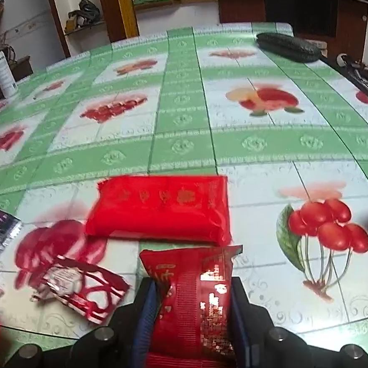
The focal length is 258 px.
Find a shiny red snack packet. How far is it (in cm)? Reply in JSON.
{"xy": [189, 324], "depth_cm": 9.9}
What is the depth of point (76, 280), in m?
0.13
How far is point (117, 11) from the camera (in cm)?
106.1
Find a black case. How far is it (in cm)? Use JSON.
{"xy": [290, 46], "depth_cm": 37.5}
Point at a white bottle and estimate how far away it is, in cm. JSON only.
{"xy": [1, 71], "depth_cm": 44.5}
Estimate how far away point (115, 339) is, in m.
0.08
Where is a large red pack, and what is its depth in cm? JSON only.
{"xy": [162, 204], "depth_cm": 17.3}
